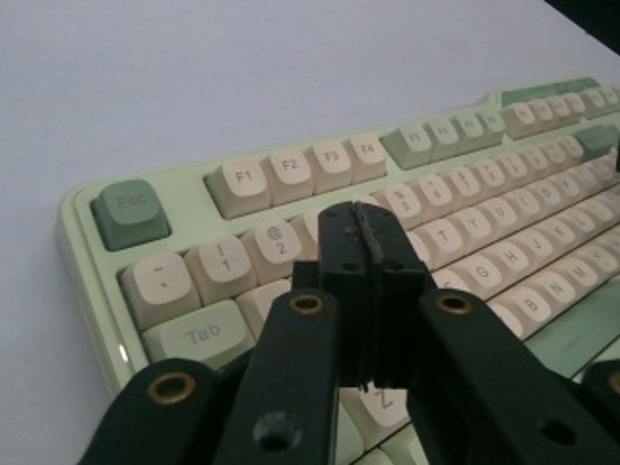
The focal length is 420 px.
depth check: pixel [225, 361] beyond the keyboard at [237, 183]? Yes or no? no
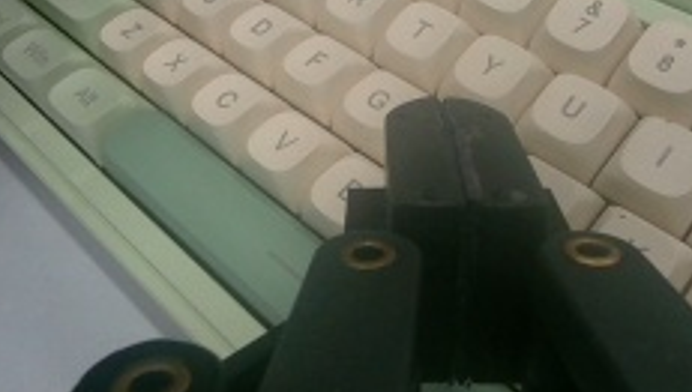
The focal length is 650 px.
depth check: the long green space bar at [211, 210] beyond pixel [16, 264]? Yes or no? no
